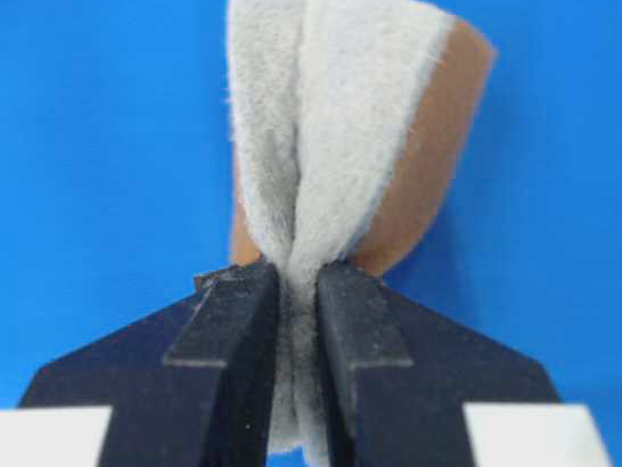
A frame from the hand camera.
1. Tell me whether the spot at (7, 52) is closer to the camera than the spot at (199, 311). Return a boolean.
False
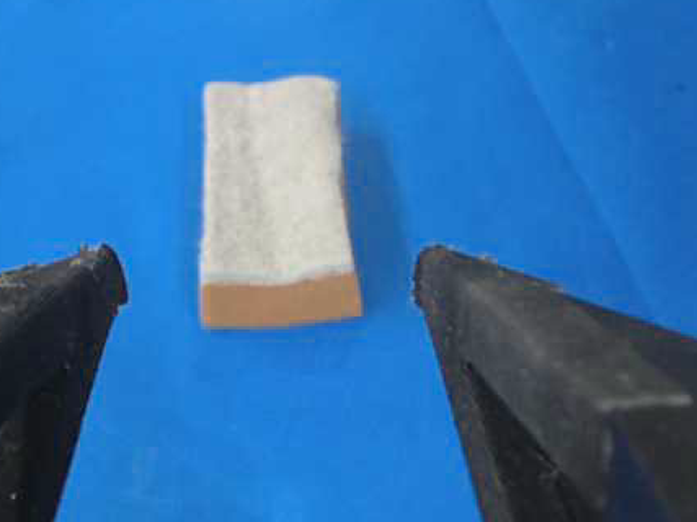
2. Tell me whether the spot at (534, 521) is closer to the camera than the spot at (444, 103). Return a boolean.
True
